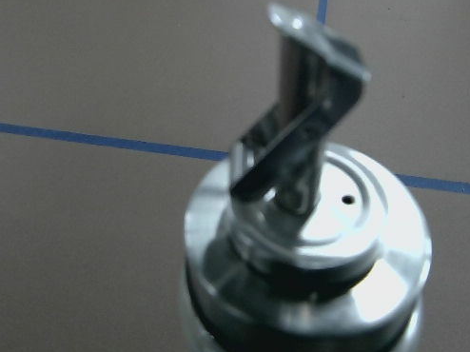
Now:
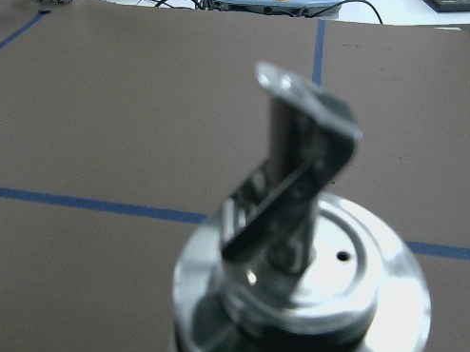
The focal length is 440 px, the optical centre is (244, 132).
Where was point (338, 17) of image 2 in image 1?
out of view
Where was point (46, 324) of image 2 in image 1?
[49, 249]
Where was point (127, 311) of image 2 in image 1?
[127, 238]
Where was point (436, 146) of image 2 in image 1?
[440, 84]
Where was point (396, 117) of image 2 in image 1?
[401, 56]
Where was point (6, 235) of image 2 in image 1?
[9, 168]
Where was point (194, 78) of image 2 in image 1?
[196, 18]
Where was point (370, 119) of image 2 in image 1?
[375, 58]
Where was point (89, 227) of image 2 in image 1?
[91, 161]
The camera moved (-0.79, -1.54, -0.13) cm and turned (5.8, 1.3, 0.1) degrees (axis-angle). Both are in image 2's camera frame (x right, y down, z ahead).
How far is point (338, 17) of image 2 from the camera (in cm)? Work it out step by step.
In image 1: out of view, so can't triangulate
Estimated depth: about 90.6 cm
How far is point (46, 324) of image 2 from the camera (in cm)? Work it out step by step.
In image 1: (49, 249)
Lens distortion: small
With the camera's turn undone = (49, 249) rotated by (-5.8, -1.3, -0.1) degrees = (30, 300)
Shift in y = 300 - 324 = -24 px
Pixels from centre = 300 - 132 = 168 px
Depth = (focal length * move down - pixels from centre * move ahead) / shift = (440 * (-1.54) - 168 * (-0.13)) / (-24) = (-677.6 - (-21.84)) / (-24) = -655.76 / (-24) = 27.3 cm
